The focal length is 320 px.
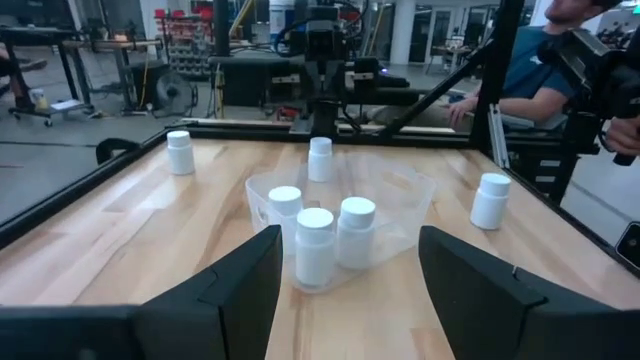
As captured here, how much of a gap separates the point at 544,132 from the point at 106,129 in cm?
377.4

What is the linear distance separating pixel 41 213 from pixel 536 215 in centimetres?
70.8

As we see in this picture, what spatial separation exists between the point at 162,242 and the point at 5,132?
406.5 centimetres

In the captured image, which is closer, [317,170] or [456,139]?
[317,170]

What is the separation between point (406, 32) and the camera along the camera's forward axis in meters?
3.707

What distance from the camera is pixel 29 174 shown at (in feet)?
7.733

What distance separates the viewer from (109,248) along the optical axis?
386 mm

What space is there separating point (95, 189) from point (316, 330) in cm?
45.2

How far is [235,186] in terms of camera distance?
54.9 cm

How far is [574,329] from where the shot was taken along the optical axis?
4.9cm

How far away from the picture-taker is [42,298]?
12.34 inches

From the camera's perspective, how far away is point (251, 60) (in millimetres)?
1154

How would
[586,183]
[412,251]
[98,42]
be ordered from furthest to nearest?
[98,42] > [586,183] > [412,251]

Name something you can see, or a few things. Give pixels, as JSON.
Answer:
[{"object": "person", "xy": [534, 72]}]

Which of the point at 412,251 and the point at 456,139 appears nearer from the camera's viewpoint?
the point at 412,251

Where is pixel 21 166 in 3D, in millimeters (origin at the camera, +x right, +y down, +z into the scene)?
(-2329, -130, 2477)

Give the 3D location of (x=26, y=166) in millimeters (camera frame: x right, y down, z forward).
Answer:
(-2292, -130, 2479)

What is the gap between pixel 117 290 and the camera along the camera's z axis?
32.5 cm
